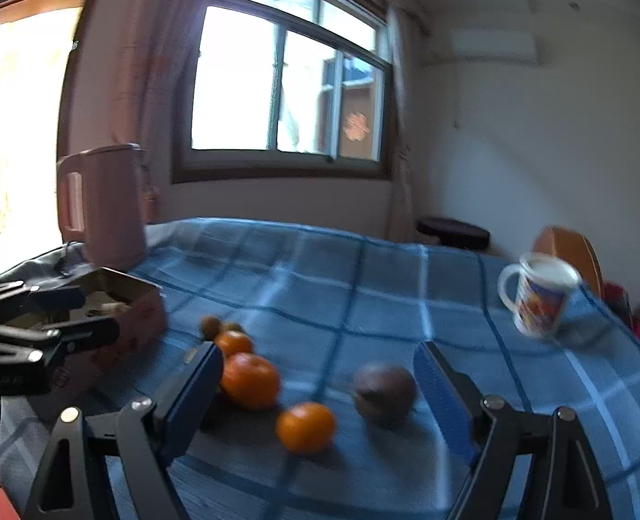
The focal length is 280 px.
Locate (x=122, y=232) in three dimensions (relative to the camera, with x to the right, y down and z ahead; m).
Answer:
(-0.354, -0.052, 0.414)

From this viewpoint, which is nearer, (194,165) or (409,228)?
(194,165)

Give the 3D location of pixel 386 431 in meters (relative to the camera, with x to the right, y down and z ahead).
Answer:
(0.051, 0.127, 0.178)

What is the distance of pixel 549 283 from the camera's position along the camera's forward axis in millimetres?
262

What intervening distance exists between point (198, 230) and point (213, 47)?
1.215m

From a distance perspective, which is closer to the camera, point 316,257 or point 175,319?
point 175,319

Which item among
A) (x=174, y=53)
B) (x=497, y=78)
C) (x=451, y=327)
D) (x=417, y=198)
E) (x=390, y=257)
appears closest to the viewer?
(x=451, y=327)

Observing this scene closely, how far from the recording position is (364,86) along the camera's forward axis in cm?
200.4

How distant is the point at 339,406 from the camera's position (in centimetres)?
20.3

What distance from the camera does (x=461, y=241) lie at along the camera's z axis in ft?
6.163

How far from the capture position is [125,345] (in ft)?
0.720

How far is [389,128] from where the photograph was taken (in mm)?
2214

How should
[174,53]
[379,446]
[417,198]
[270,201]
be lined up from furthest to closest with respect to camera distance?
[417,198] > [270,201] > [174,53] > [379,446]

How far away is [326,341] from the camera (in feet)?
0.950

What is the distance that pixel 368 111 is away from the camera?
213.1 cm

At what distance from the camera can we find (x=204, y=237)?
495 millimetres

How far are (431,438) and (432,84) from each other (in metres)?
2.834

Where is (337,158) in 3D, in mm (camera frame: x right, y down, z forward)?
(125, -733, 1937)

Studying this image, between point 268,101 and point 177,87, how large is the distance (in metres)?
0.602

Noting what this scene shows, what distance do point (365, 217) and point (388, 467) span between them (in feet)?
7.233

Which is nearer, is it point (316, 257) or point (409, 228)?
point (316, 257)

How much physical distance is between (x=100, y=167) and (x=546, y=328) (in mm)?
730

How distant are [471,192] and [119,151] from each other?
249.8 cm
